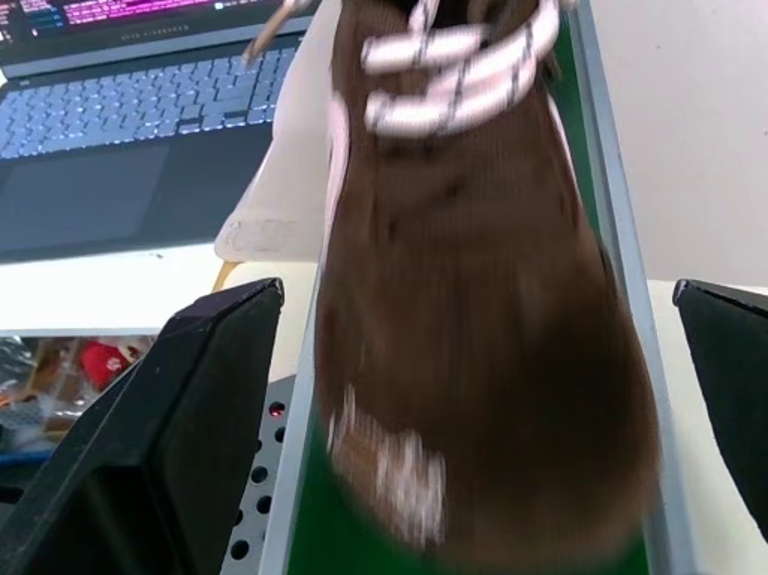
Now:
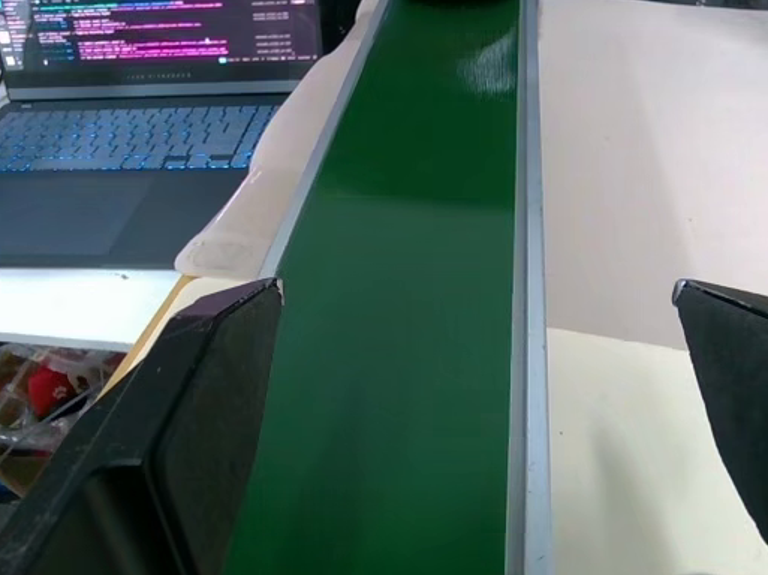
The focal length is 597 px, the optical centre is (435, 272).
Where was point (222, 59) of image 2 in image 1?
[218, 4]
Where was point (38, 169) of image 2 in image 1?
[50, 151]
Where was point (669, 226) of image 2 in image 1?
[740, 142]
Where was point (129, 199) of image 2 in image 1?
[149, 173]
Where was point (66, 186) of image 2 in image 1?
[83, 166]
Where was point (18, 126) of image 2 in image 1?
[21, 106]
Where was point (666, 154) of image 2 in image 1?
[726, 58]
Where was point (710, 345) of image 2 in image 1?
on the gripper
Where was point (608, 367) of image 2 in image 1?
hidden
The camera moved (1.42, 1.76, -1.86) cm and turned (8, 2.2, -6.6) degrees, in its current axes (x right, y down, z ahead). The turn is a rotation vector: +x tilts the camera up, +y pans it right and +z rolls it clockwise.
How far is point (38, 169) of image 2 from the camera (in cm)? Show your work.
In image 1: (50, 151)
Lens distortion: too large to triangulate
Depth by eye: about 45.7 cm
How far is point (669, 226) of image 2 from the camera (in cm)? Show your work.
In image 1: (740, 142)
Lens distortion: small
With the camera's turn undone = (740, 142) rotated by (-8, -2.2, 6.6) degrees = (715, 262)
Parallax in x = 715 - 669 = 46 px
Pixels from centre = 715 - 435 = 280 px
Depth = (focal length * move right - pixels from centre * move ahead) / parallax = (597 * 1.42 - 280 * (-1.86)) / 46 = (847.74 - (-520.8)) / 46 = 1368.54 / 46 = 29.8 cm
